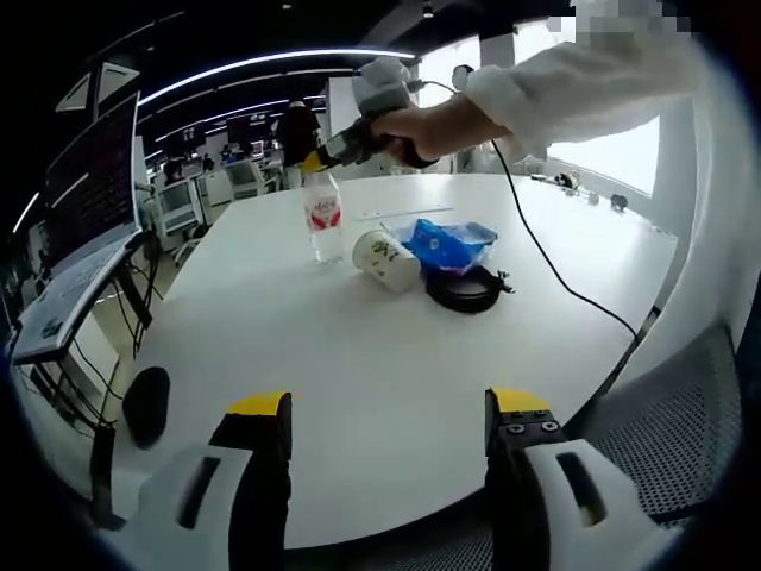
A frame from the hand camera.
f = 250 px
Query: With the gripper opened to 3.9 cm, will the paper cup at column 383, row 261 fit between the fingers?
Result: No
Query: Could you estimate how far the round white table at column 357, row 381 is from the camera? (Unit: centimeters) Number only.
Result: 23
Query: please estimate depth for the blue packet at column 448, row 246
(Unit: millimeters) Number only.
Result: 382
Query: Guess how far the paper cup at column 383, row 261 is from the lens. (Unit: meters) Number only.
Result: 0.33
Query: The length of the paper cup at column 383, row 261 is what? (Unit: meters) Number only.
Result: 0.11
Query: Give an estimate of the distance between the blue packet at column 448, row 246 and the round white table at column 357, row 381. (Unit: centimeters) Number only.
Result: 25
